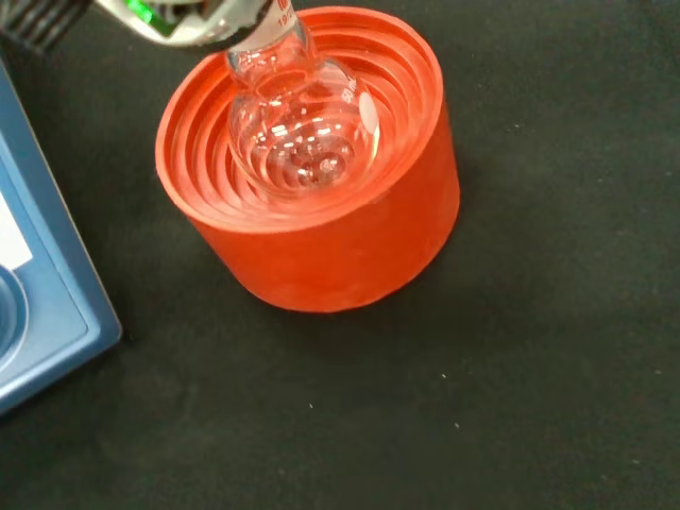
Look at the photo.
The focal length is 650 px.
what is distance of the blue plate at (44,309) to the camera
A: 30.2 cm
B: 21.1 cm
B: 21.1 cm
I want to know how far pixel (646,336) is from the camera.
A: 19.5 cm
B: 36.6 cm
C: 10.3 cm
A: 19.5 cm
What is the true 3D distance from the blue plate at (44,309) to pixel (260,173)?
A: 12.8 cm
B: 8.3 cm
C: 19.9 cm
B: 8.3 cm
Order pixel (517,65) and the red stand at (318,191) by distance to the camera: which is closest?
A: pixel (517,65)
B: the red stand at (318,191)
B: the red stand at (318,191)
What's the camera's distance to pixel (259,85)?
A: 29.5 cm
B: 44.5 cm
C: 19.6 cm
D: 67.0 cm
C: 19.6 cm
